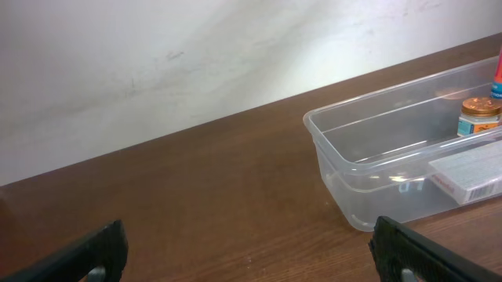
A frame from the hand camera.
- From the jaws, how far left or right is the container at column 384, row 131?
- Should be 0.183 m right.
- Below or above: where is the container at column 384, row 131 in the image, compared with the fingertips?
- The container at column 384, row 131 appears above the fingertips in the image.
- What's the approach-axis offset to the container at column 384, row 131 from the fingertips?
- Close to 0.248 m.
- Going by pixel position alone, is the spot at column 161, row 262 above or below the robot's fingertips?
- The spot at column 161, row 262 appears below the robot's fingertips in the shot.
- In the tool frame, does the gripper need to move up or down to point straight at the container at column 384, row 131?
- Shift down.
